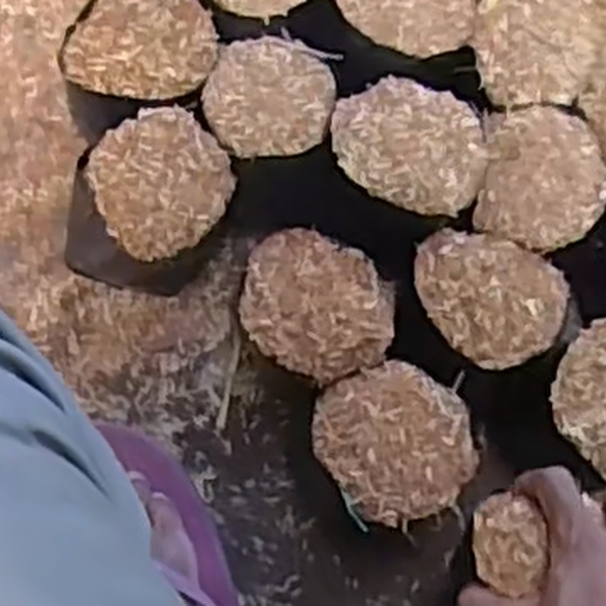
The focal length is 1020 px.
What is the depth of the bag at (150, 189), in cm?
66.3
